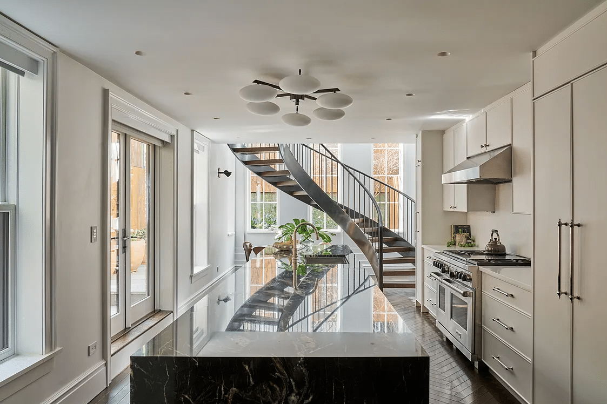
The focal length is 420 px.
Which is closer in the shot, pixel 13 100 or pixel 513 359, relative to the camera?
pixel 13 100

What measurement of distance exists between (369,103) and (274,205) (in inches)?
206

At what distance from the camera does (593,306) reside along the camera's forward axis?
6.83 ft

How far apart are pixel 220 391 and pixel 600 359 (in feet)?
6.04

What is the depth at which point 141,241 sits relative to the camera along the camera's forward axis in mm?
4502

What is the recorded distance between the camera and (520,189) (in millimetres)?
3552

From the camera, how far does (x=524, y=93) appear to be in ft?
11.4

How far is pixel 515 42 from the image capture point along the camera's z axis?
101 inches

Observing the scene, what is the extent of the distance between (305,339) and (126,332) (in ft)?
10.3

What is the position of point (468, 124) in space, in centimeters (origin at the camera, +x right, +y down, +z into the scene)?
(183, -86, 464)

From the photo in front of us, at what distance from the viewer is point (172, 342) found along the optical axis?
1474 millimetres

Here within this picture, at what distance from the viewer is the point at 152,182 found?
4846 millimetres

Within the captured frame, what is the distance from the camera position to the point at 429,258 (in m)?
5.14

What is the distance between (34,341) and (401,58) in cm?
295

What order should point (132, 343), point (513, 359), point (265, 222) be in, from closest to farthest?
point (513, 359) → point (132, 343) → point (265, 222)

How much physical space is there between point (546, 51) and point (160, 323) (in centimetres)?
425

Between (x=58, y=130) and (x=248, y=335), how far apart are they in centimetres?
205

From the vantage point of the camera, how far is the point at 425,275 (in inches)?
213

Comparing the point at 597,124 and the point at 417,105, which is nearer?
the point at 597,124

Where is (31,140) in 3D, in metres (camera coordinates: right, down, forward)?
(-1.65, -0.37, 2.57)

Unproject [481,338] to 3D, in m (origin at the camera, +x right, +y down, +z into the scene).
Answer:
(1.52, 1.17, 3.57)

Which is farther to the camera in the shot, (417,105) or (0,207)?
(417,105)

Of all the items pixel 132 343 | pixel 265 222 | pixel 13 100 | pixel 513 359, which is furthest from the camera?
pixel 265 222
